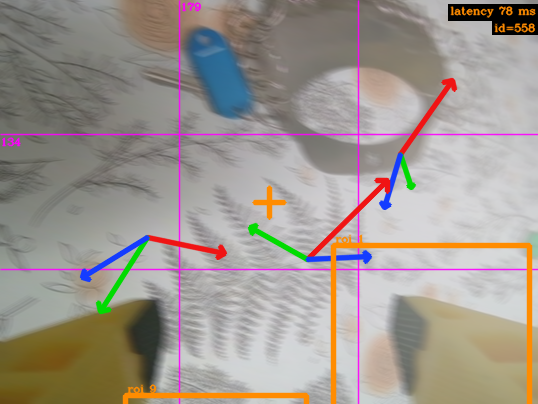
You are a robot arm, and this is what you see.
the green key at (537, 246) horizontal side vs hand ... right
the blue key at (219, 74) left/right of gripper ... left
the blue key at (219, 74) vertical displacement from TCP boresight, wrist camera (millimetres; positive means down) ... -39
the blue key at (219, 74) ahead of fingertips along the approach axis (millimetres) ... 123
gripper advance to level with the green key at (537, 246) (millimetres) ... 199
